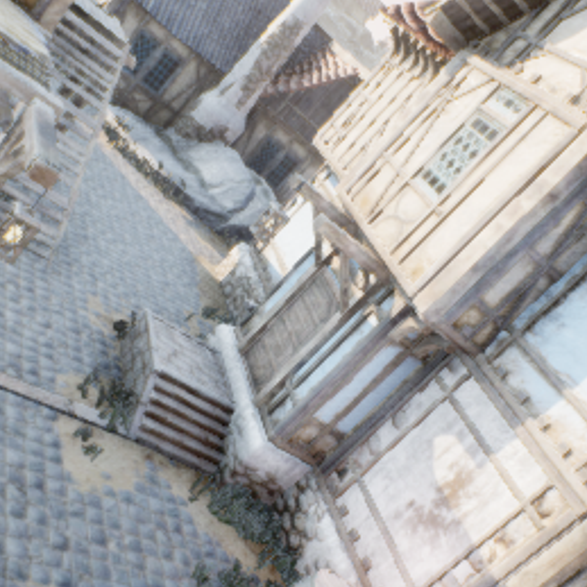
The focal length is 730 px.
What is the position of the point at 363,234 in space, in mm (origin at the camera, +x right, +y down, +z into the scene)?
(1096, -890, 11445)

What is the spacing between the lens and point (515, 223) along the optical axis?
8.94 m

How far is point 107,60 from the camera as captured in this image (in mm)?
14230

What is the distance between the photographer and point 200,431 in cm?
1073

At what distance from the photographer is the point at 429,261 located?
9765 mm

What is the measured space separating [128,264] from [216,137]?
31.3 ft

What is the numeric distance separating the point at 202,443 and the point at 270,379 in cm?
147

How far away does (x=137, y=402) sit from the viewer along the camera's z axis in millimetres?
10307

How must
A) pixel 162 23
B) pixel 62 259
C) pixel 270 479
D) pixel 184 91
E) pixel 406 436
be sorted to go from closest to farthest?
pixel 406 436 → pixel 270 479 → pixel 62 259 → pixel 162 23 → pixel 184 91

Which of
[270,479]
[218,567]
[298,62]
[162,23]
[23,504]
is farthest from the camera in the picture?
[298,62]

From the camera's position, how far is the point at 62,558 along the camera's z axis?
7442 mm

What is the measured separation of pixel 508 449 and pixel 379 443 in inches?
81.8

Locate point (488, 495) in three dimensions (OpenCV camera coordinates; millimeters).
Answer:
(2384, 2490, 8754)

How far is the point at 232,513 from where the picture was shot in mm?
10159

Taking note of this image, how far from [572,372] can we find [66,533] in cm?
616

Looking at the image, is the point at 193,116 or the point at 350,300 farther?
the point at 193,116

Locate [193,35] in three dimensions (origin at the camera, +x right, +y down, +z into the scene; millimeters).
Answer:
(-3039, -7773, 22556)

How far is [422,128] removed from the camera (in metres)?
11.6

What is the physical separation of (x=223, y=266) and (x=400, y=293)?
858cm

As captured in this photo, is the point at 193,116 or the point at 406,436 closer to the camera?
the point at 406,436

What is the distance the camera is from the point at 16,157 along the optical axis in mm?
8087

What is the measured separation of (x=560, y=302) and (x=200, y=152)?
15265mm

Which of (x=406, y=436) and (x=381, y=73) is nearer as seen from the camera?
(x=406, y=436)
